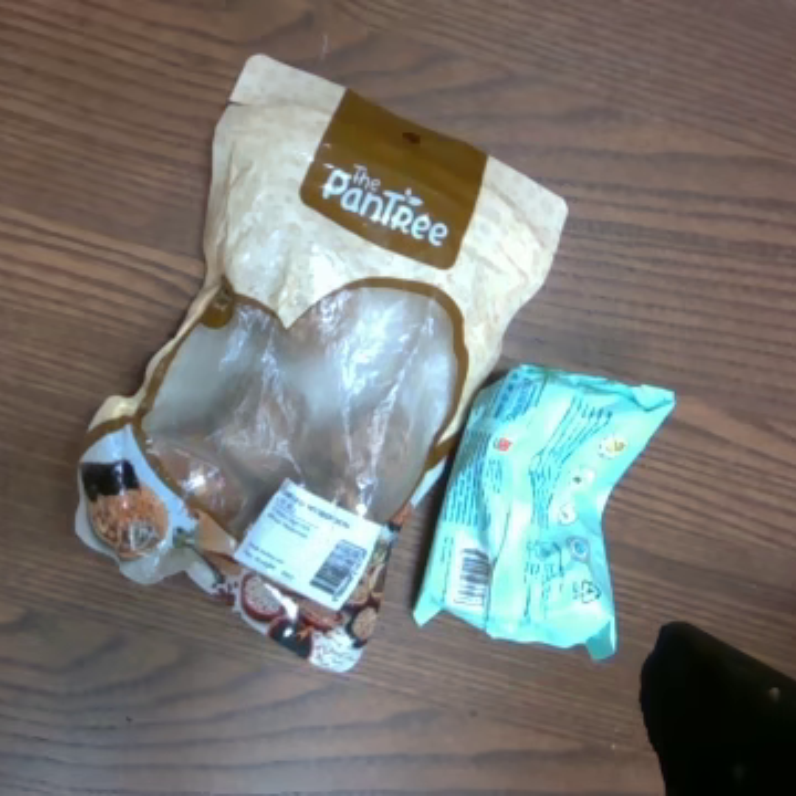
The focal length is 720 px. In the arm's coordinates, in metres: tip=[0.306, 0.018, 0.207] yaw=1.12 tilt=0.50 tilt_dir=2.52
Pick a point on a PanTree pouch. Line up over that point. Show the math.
PanTree pouch: pixel (259, 465)
Going straight down, the gripper lands at: (250, 505)
Offset right in the image ~ 0.004 m
Offset up in the image ~ 0.015 m
Image right, in the arm's axes = (cos(yaw), sin(yaw)) = (cos(1.12), sin(1.12)) = (0.436, 0.900)
Image up, in the arm's axes = (-sin(yaw), cos(yaw)) = (-0.900, 0.436)
Move = offset right * image right + offset up * image up = 0.004 * (0.436, 0.900) + 0.015 * (-0.900, 0.436) = (-0.012, 0.010) m
New position = tip + move = (0.306, 0.018) + (-0.012, 0.010) = (0.294, 0.028) m
Distance to move = sqrt((-0.012)**2 + 0.010**2) = 0.016 m
Lined up to begin with (within 0.02 m)? 0.016 < 0.02, so yes
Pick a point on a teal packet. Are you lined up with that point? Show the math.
Teal packet: pixel (564, 427)
Going straight down, the gripper lands at: (250, 505)
Offset right in the image ~ 0.126 m
Offset up in the image ~ 0.031 m
Image right, in the arm's axes = (cos(yaw), sin(yaw)) = (cos(1.12), sin(1.12)) = (0.436, 0.900)
Image up, in the arm's axes = (-sin(yaw), cos(yaw)) = (-0.900, 0.436)
Move = offset right * image right + offset up * image up = 0.126 * (0.436, 0.900) + 0.031 * (-0.900, 0.436) = (0.027, 0.127) m
New position = tip + move = (0.306, 0.018) + (0.027, 0.127) = (0.333, 0.145) m
Distance to move = sqrt(0.027**2 + 0.127**2) = 0.130 m
Lined up (within 0.02 m)? 0.130 >= 0.02, so no
